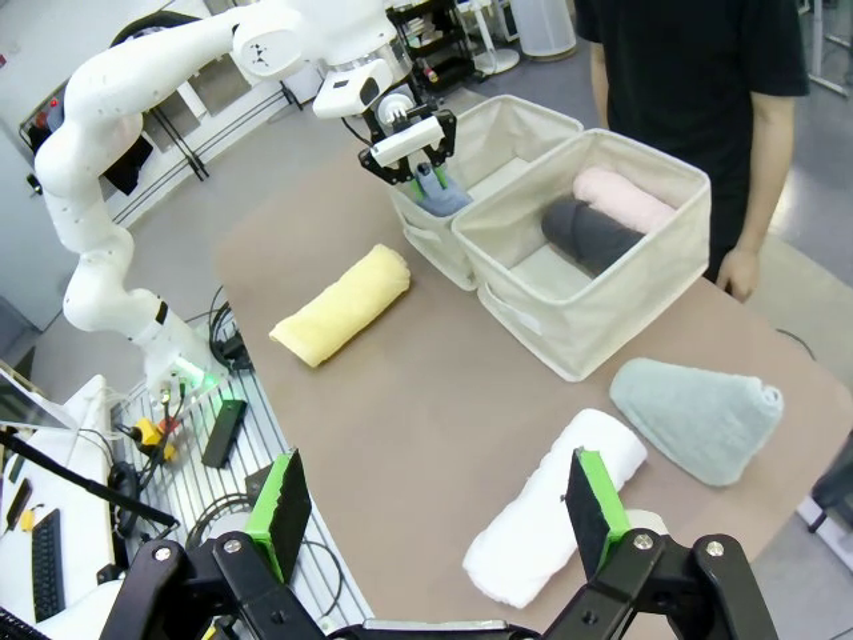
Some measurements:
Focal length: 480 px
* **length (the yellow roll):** 21.7 centimeters
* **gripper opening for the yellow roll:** 8.2 centimeters
